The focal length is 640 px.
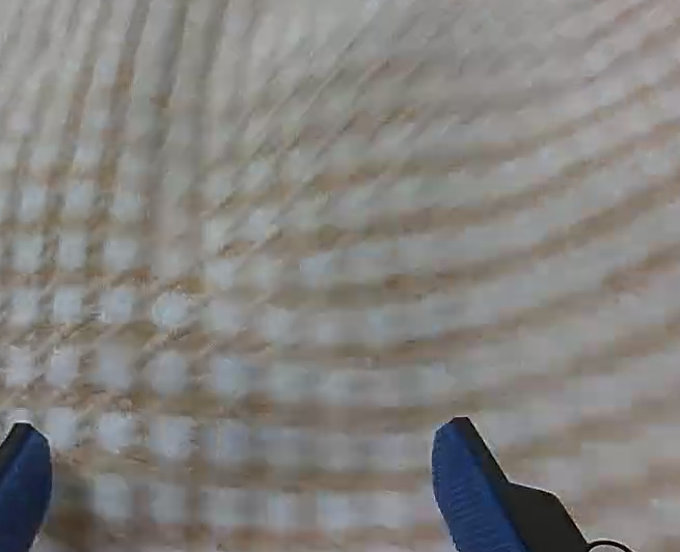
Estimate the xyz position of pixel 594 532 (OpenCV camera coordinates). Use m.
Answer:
(0.049, 0.047, 0.106)

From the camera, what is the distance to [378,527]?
0.111 metres

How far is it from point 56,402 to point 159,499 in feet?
0.104

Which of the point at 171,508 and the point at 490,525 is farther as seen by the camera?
the point at 171,508

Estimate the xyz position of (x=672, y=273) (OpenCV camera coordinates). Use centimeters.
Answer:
(7.1, -0.1, 12.3)

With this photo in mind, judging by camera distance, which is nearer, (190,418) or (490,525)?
(490,525)

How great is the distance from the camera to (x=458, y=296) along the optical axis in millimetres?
132

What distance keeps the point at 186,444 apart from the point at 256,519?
2.0 centimetres

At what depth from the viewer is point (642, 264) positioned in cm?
12.6

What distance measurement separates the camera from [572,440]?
0.114m

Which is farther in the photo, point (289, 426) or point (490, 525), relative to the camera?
point (289, 426)

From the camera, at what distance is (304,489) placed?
0.379ft

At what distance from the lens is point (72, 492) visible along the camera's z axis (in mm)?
116

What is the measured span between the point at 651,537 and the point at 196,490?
0.289ft

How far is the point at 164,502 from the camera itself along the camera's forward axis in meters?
0.115

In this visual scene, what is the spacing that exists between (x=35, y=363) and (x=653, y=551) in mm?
133

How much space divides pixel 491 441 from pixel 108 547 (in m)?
0.077

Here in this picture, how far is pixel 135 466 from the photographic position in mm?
118

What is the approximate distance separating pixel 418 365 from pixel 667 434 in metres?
0.053

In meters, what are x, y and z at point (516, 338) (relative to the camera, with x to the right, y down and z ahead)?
(0.036, 0.013, 0.126)

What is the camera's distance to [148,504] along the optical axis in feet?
0.376
